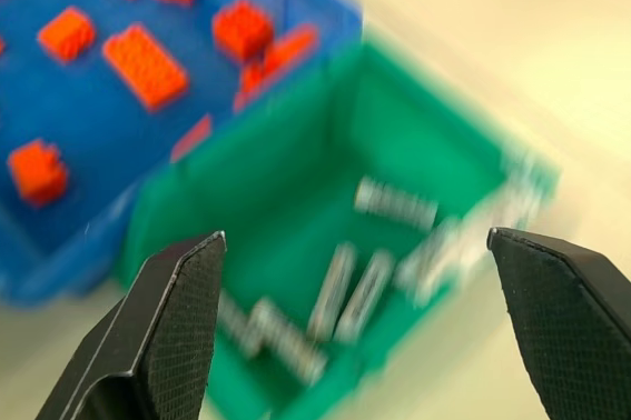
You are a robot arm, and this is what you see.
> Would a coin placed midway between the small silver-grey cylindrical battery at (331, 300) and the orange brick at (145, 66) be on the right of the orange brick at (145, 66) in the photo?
yes
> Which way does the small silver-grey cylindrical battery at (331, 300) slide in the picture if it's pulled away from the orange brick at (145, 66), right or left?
right
